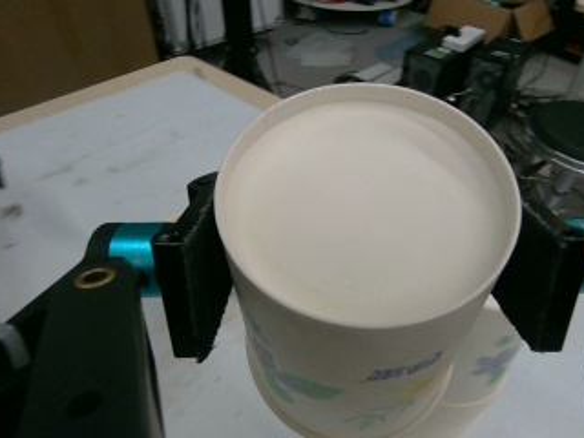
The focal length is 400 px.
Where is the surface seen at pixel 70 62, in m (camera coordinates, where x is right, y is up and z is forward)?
(-0.937, 0.663, 1.750)

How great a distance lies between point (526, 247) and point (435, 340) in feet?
0.098

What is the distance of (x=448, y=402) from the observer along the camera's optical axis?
0.657 ft

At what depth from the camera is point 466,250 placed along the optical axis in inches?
2.98

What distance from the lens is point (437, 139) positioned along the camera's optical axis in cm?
9.2

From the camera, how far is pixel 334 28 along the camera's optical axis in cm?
268.7

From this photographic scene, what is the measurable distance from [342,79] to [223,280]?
84.36 inches

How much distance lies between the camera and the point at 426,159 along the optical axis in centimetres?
9.0

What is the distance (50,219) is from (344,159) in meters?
0.444

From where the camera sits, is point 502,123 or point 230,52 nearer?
point 230,52

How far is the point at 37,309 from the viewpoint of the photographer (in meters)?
0.072

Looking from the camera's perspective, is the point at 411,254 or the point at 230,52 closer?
the point at 411,254

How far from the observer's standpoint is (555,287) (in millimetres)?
74

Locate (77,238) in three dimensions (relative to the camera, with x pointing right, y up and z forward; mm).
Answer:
(-219, -20, 423)

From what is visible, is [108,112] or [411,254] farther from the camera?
[108,112]

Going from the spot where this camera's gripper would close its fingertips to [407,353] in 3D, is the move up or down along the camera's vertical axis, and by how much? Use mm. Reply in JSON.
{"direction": "down", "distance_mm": 19}

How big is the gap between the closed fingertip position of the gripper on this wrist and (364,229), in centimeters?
3.1

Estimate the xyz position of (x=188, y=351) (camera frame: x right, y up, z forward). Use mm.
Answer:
(-22, -28, 86)

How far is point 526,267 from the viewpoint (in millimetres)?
81

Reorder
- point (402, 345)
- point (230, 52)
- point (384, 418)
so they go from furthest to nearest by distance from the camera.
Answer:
point (230, 52) → point (384, 418) → point (402, 345)

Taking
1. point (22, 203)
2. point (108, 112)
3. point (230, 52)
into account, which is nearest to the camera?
point (22, 203)

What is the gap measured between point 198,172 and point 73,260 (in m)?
0.169

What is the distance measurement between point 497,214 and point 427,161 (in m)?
0.019

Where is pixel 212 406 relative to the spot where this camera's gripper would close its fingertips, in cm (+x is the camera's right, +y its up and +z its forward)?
(-7.6, -13.2, 18.7)

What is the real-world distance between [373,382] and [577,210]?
1542mm

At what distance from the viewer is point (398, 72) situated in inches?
72.16

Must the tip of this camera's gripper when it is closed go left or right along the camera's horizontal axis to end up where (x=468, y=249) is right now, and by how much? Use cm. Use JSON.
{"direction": "right", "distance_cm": 1.7}
